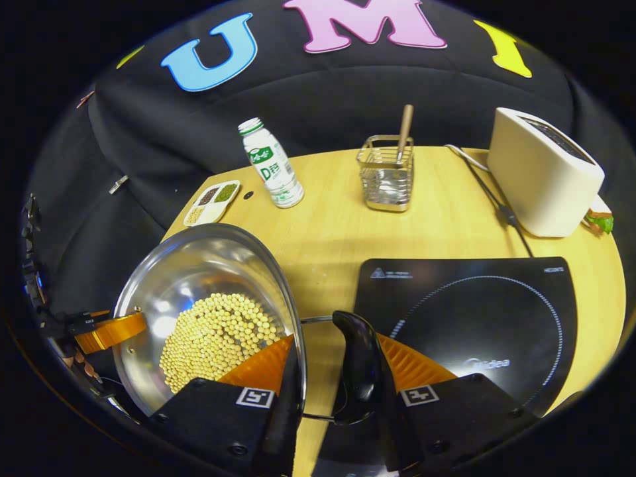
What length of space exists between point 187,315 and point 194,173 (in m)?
0.671

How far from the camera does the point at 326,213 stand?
0.381m

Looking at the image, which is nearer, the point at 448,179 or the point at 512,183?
the point at 512,183

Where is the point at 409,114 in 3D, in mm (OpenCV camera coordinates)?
(146, -235, 273)

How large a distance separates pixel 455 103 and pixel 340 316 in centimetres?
67.0

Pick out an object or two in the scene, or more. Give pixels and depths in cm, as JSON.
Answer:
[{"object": "cooktop", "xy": [473, 318], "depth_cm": 15.1}]

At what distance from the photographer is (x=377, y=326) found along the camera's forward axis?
0.606 ft

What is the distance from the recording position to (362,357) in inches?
3.74

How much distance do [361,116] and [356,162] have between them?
0.673ft

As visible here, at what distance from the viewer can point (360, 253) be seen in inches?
11.90

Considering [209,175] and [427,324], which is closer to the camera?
[427,324]

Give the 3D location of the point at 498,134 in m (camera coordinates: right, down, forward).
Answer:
(0.313, -0.218, 0.228)

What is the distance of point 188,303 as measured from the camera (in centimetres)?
22.9

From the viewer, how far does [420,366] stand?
80mm

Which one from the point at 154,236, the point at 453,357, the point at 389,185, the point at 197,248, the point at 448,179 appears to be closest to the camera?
the point at 453,357

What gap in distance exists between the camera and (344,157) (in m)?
0.502

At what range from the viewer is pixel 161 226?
68.5cm

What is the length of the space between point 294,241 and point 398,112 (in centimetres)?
50.5
